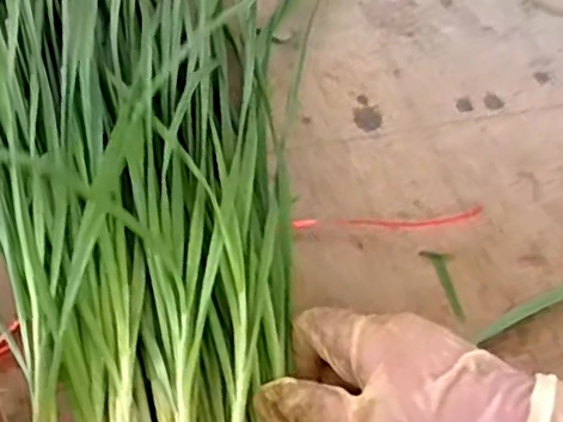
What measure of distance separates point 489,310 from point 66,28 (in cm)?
29.0

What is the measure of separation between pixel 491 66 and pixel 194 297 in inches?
10.85

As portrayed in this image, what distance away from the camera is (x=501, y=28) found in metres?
0.53

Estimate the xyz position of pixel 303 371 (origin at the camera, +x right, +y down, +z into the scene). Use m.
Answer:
(0.008, 0.077, 0.367)

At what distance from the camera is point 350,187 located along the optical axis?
45.0 centimetres

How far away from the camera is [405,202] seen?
44.6cm

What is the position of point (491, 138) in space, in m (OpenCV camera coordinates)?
(0.123, -0.045, 0.476)

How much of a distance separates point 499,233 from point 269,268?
0.15 m

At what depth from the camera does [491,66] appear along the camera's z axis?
1.681 ft

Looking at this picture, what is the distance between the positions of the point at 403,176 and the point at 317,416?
0.18 metres

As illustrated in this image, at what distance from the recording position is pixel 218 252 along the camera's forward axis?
14.24 inches

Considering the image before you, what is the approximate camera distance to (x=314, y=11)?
1.687ft

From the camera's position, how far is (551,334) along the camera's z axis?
42.4cm

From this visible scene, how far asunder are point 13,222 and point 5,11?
0.17 m

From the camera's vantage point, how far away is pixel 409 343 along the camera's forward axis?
32.8cm

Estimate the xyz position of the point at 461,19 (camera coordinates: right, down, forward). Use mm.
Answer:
(119, -132, 529)

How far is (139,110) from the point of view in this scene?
1.300ft
